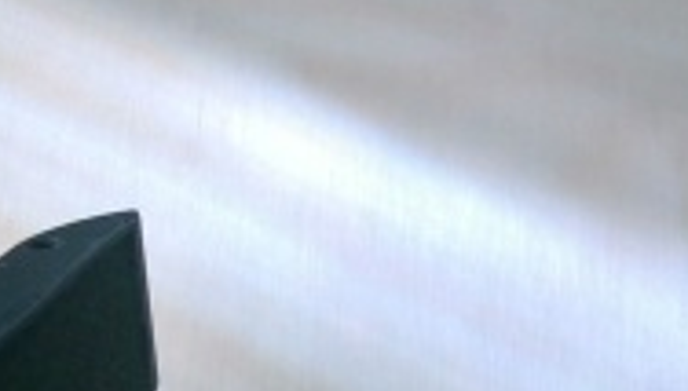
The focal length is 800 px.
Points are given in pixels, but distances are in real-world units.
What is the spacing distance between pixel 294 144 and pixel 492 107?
0.039 metres

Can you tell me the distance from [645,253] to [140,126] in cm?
10.0

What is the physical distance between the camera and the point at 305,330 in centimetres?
13.3

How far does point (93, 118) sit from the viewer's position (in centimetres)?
16.6

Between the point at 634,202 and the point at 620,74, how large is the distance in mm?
31

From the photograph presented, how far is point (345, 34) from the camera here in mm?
169

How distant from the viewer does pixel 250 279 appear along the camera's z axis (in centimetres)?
14.1

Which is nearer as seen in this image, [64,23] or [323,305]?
[323,305]

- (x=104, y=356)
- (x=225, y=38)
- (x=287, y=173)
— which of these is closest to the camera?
(x=104, y=356)

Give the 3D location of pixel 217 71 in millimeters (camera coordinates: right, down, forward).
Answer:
(-25, -26, 169)

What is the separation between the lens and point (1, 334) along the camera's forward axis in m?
0.067

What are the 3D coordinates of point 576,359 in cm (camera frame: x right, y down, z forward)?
(3.7, 2.6, 12.4)

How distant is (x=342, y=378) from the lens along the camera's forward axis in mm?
128

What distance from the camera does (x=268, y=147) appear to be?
0.513ft

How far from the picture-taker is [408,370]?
0.127 meters

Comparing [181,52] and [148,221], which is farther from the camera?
[181,52]

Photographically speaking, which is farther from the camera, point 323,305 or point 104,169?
point 104,169

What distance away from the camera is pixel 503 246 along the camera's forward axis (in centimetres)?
13.7

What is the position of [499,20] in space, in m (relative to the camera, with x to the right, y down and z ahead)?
(0.033, -0.038, 0.167)

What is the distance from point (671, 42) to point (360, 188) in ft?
0.237

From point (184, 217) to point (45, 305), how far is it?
77 millimetres

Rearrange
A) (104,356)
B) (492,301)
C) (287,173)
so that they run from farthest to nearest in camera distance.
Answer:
(287,173), (492,301), (104,356)

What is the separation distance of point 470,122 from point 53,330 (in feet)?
0.318
